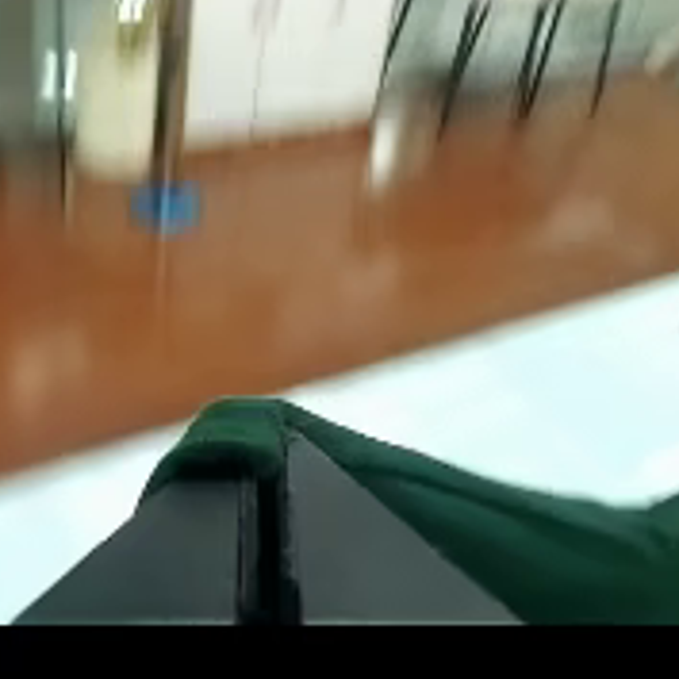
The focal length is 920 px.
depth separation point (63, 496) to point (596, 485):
0.206 metres
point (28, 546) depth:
0.873 metres
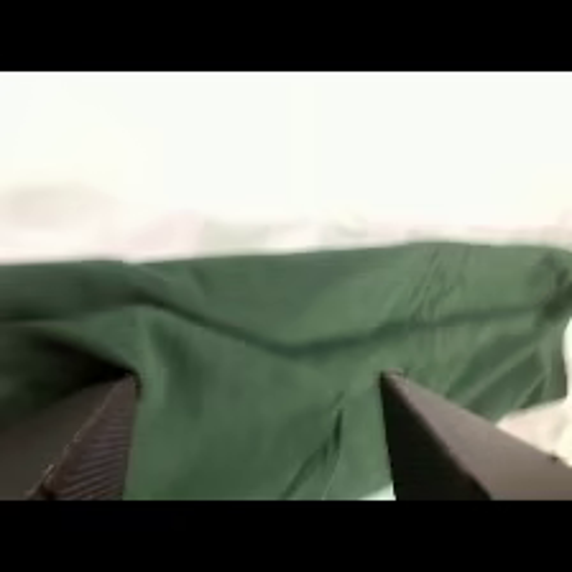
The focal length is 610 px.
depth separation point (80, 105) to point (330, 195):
0.106 metres
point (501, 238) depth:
0.466 metres
